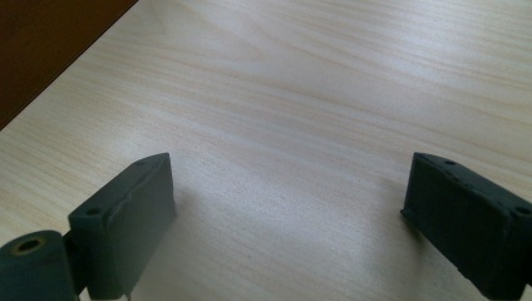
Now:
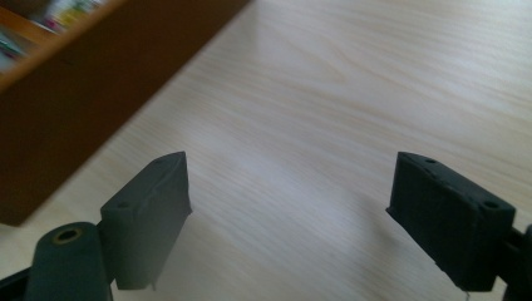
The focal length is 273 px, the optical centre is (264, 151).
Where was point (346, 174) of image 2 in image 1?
[265, 162]
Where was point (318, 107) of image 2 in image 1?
[232, 89]
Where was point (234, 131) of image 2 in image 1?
[134, 125]
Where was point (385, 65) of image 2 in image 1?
[307, 39]
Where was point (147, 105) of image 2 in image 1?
[26, 104]
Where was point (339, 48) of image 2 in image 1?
[257, 23]
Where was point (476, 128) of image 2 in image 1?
[401, 98]
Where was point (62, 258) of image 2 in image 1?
on the gripper
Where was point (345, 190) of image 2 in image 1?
[263, 180]
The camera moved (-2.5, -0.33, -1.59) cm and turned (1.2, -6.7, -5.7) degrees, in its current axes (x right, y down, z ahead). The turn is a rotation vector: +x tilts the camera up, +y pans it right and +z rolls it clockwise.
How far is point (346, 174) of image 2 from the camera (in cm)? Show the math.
Match in image 1: (265, 162)
Lens distortion: small
With the camera's turn undone = (265, 162) rotated by (-1.2, 6.7, 5.7) degrees = (296, 169)
Parallax in x = 296 - 346 = -50 px
Pixels from centre = 296 - 264 = 32 px
Depth = (focal length * move right - pixels from centre * move ahead) / parallax = (273 * (-2.5) - 32 * (-1.59)) / (-50) = (-682.5 - (-50.88)) / (-50) = -631.62 / (-50) = 12.6 cm
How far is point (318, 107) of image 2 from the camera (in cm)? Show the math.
Match in image 1: (232, 89)
Lens distortion: small
With the camera's turn undone = (232, 89) rotated by (-1.2, 6.7, 5.7) degrees = (270, 94)
Parallax in x = 270 - 318 = -48 px
Pixels from centre = 270 - 264 = 6 px
Depth = (focal length * move right - pixels from centre * move ahead) / parallax = (273 * (-2.5) - 6 * (-1.59)) / (-48) = (-682.5 - (-9.54)) / (-48) = -672.96 / (-48) = 14.0 cm
